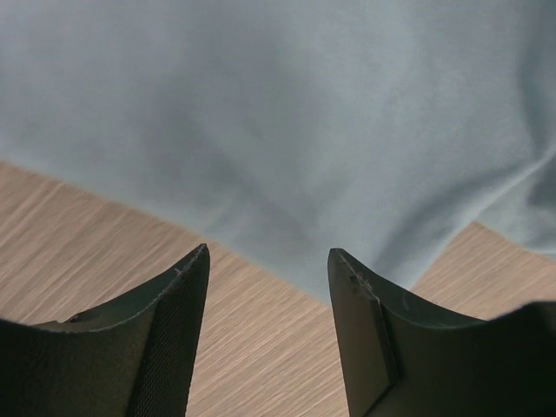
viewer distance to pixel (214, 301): 22 centimetres.
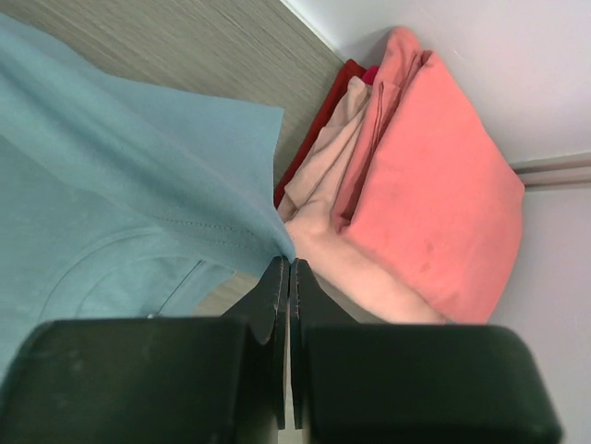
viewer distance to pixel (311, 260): 32 centimetres.
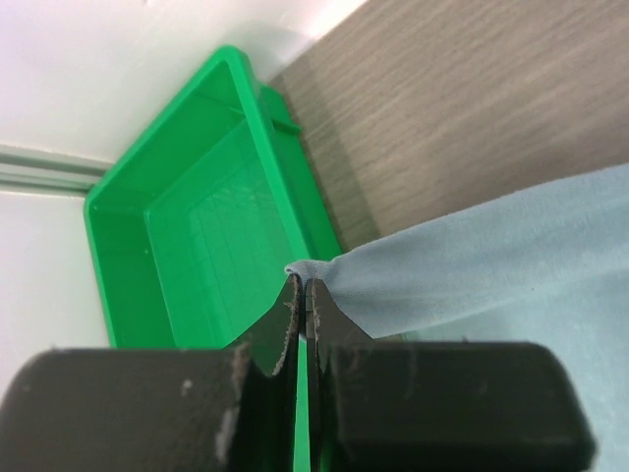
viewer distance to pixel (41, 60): 26 centimetres.
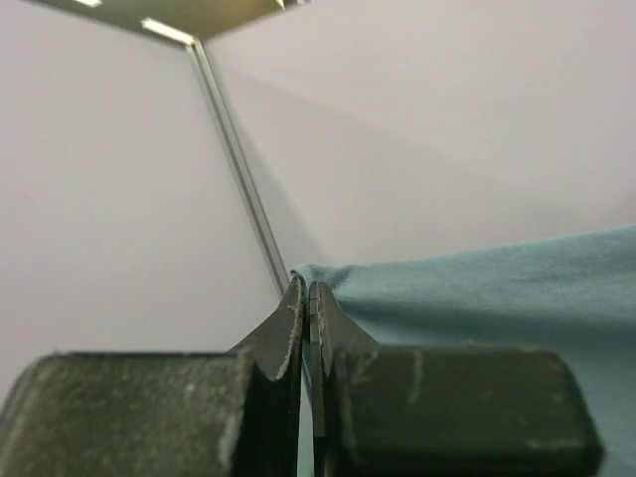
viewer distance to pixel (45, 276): 41 centimetres.
